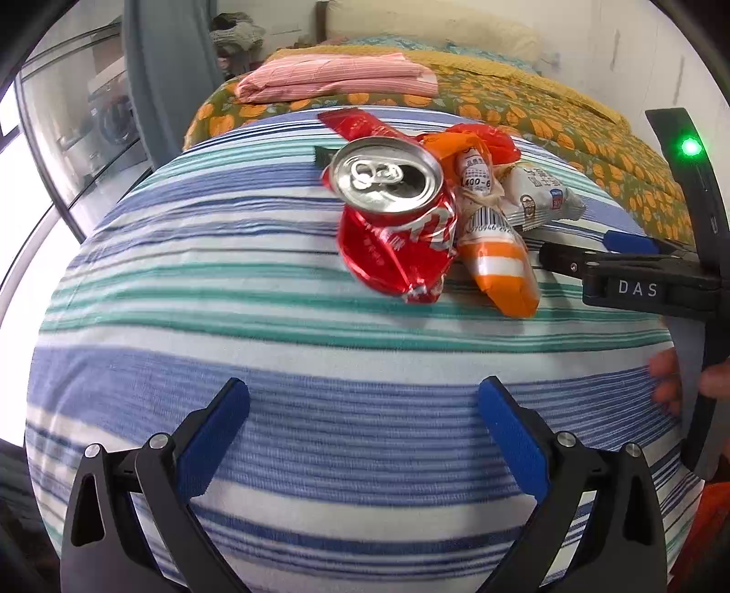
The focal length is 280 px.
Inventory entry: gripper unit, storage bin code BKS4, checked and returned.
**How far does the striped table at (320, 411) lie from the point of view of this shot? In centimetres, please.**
Approximately 10.9 centimeters.

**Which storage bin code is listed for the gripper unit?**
The storage bin code listed is BKS4.

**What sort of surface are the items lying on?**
They are lying on a surface with white, blue and green stripes.

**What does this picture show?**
A gripper with two blue-padded fingers faces a crushed red can and some crumpled packaging on a striped cloth, while part of another black device and someone's fingers show at the right.

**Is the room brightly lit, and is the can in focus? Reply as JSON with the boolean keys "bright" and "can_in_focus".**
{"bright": true, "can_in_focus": true}

